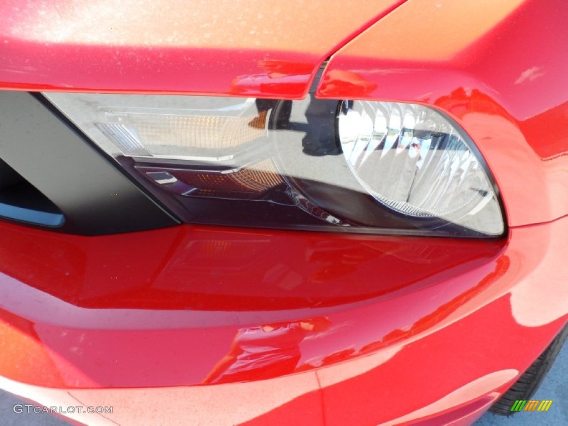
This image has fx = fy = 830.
Q1. Report the depth value at the clear headlight lens at [296, 161]. Use millimetres.
A1. 892 millimetres

Q2. The clear headlight lens at [296, 161] to pixel [442, 8], how far in millimetres?
A2. 218 millimetres

Q3. From this vantage point, how far off is pixel [442, 8] in millimetres?
A3. 805 millimetres

Q4. How long would a straight line from pixel [477, 273] to pixel [500, 173] be in millimetres?
A4. 107 millimetres

Q5. Find the depth of pixel [477, 273]. Use millimetres.
A5. 852 millimetres

Q6. Depth estimate for pixel [198, 173], please. Use millimetres.
A6. 903 millimetres

